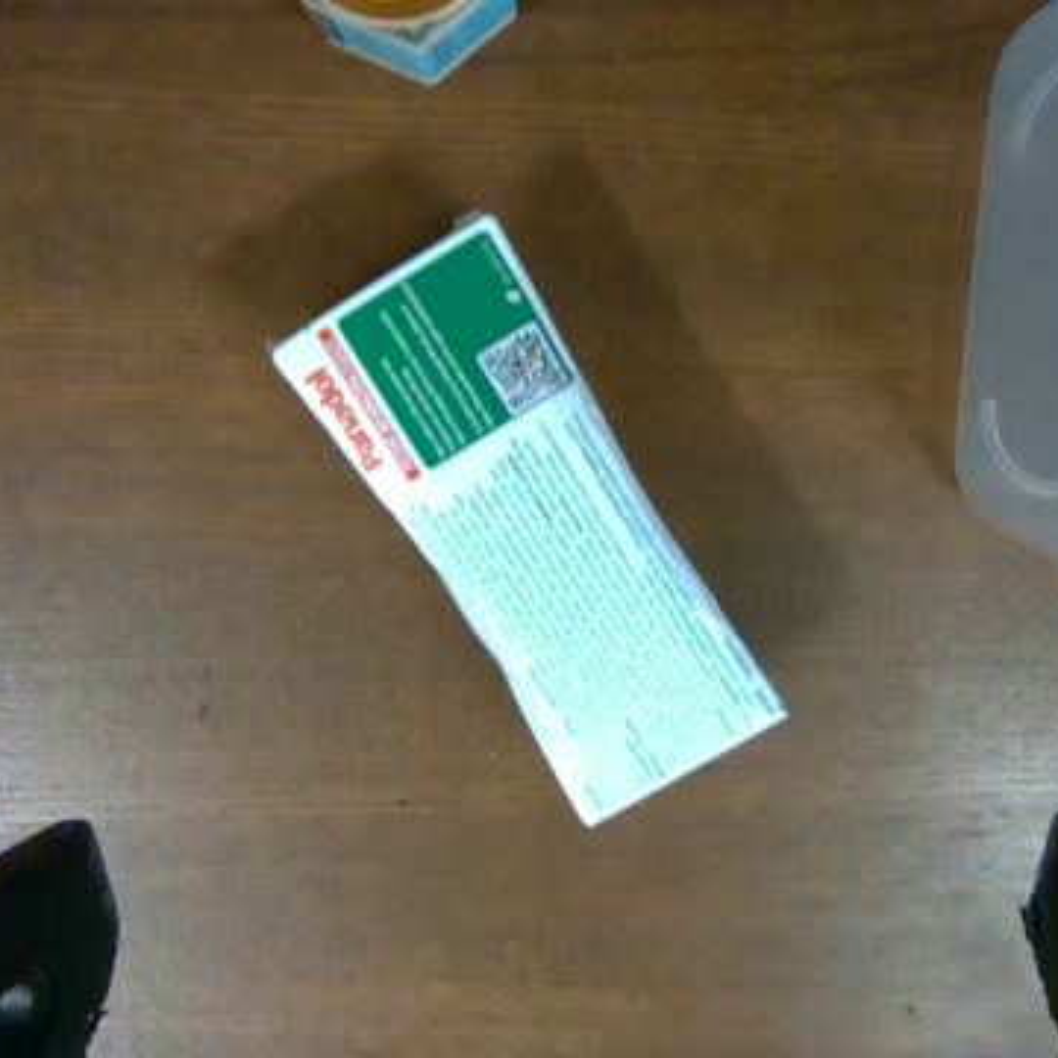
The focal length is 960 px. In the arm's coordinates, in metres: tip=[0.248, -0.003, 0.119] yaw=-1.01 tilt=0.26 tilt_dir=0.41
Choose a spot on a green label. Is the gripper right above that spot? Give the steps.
Green label: pixel (451, 342)
Spot straight below the gripper: (556, 598)
Offset right in the image ≈ -0.021 m
Offset up in the image ≈ 0.051 m
Image right, in the arm's axes = (cos(yaw), sin(yaw)) = (cos(-1.01), sin(-1.01)) = (0.532, -0.847)
Image up, in the arm's axes = (-sin(yaw), cos(yaw)) = (0.847, 0.532)
Move = offset right × image right + offset up × image up = -0.021 × (0.532, -0.847) + 0.051 × (0.847, 0.532) = (0.032, 0.045) m
Goal = tip + move = (0.248, -0.003) + (0.032, 0.045) = (0.280, 0.042) m
Length of the move = √(0.032² + 0.045²) = 0.055 m
Lined up (within 0.02 m)? 0.055 ≥ 0.02, so no
